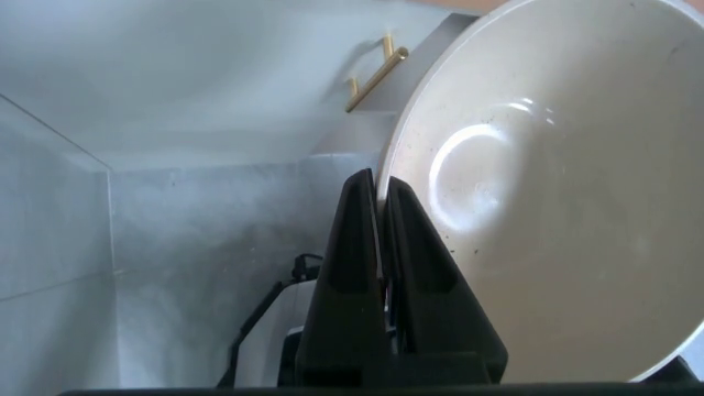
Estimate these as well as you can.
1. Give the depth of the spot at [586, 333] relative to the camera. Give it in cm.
15.0 centimetres
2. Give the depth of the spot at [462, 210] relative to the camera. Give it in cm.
16.5 centimetres
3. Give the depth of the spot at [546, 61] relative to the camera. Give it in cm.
14.2 centimetres
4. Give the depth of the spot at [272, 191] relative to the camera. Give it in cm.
94.2 centimetres
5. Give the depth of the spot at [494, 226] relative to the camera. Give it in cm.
16.9 centimetres
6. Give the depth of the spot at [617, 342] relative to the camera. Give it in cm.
14.4 centimetres
